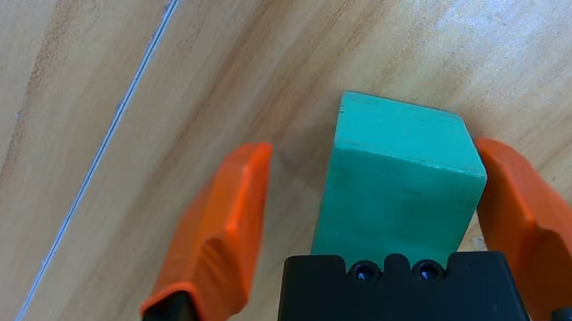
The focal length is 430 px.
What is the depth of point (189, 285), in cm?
8.5
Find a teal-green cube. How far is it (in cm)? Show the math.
Position in the image: (406, 178)
Edge pixels: (327, 175), (476, 204)
Size in the image = sqrt((476 - 327)**2 + (204 - 175)**2) = 152 px
Actual size ~ 3.9 cm
Depth = focal length * actual size / size in the image = 430 * 3.9 / 152 = 11.0 cm
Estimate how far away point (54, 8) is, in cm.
13.6
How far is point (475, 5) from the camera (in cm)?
12.8
